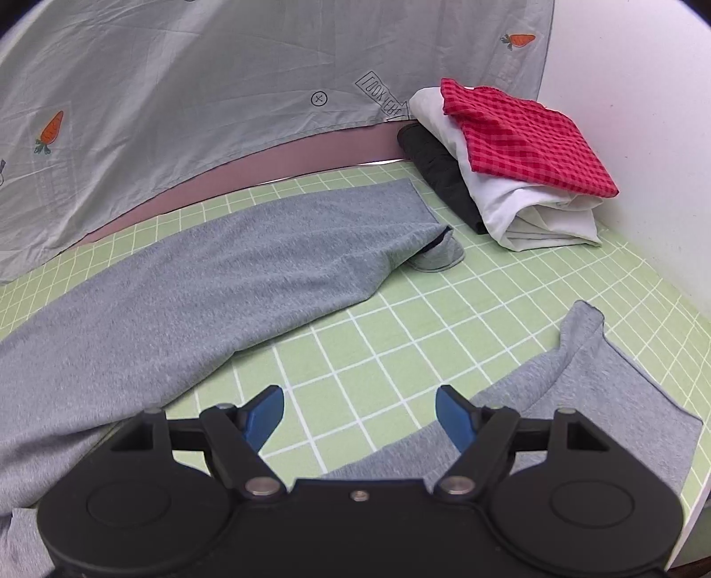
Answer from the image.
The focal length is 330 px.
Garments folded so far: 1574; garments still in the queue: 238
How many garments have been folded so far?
So far, 1574 garments have been folded.

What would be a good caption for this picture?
A two-fingered gripper reaches over grey fabric spread on a green checked tablecloth.

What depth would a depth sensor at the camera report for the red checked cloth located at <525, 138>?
Estimated at 345 mm.

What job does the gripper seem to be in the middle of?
Folding laundry, by the look of it.

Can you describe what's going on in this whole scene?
A black gripper with blue pads is held over a table covered in a pale green cloth with a white grid pattern. Grey fabric lies loosely across the table, and a pile of folded cloth sits toward the back right. Behind it hangs a light grey fabric decorated with small carrots, next to a white wall.

